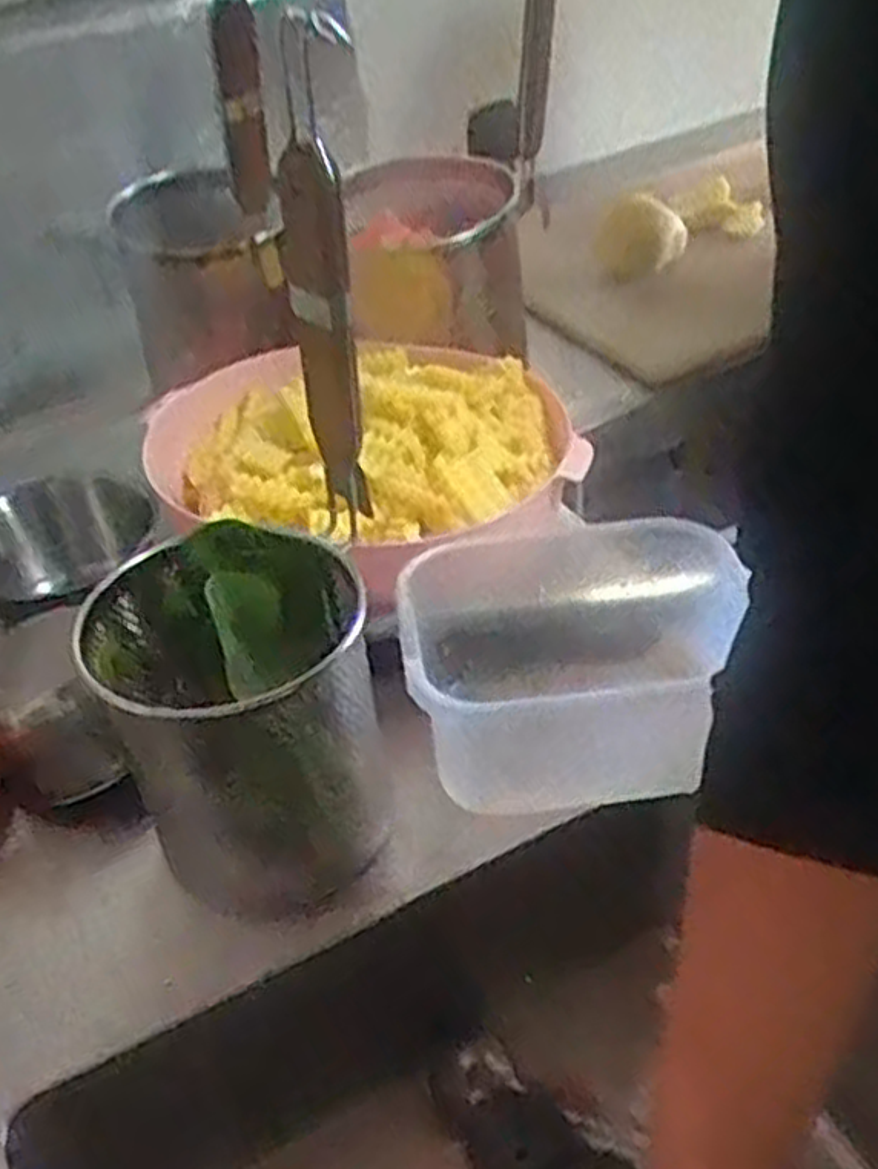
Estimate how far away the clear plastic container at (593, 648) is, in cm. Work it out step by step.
Opposite edges: (396, 604), (748, 604)
True size ≈ 20.3 cm
Size in pixels = 748 - 396 = 352 px
Focal length ≈ 1070 px
Distance from the camera = focal length · true size / size in pixels = 1070 · 20.3 / 352 = 61.7 cm
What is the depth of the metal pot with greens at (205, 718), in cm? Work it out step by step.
Opposite edges: (238, 521), (238, 918)
True size ≈ 20.7 cm
Size in pixels = 918 - 521 = 397 px
Distance from the camera = focal length · true size / size in pixels = 1070 · 20.7 / 397 = 55.8 cm
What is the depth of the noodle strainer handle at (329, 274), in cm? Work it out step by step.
Opposite edges: (309, 10), (332, 531)
True size ≈ 23.0 cm
Size in pixels = √((332 - 309)² + (531 - 10)²) = 522 px
Distance from the camera = focal length · true size / size in pixels = 1070 · 23.0 / 522 = 47.1 cm
